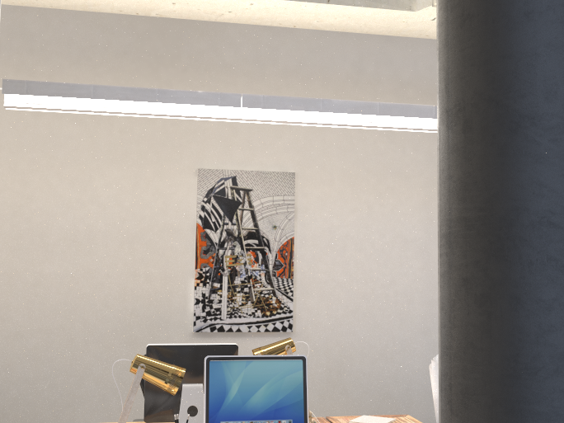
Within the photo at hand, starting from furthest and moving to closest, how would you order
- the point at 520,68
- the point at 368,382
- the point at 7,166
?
the point at 368,382
the point at 7,166
the point at 520,68

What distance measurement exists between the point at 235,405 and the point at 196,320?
6.40 feet

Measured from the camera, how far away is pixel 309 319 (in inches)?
216

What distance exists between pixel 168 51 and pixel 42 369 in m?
2.44

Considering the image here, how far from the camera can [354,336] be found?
218 inches

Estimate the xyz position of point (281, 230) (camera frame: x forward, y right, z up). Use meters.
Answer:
(5.44, 0.00, -0.14)

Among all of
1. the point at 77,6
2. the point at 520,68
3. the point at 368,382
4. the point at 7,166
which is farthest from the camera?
the point at 368,382

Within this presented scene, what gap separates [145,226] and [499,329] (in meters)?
4.42

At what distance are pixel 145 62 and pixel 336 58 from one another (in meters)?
1.46

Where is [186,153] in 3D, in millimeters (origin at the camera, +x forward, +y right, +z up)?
(5399, -703, 427)

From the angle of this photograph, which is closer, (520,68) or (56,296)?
(520,68)

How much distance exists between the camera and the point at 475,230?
1133 mm

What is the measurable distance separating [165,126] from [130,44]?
2.15 feet

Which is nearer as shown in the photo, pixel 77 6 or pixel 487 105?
pixel 487 105

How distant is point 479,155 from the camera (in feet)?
3.72

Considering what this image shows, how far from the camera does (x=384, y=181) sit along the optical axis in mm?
5669

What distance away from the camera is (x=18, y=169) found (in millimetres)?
5169

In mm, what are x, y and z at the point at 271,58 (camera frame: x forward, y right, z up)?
(5569, -79, 1168)

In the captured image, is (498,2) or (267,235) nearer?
(498,2)

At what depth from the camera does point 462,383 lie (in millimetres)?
1148

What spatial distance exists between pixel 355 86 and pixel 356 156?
21.8 inches

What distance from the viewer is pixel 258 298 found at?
537 cm

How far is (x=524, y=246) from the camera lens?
1058mm
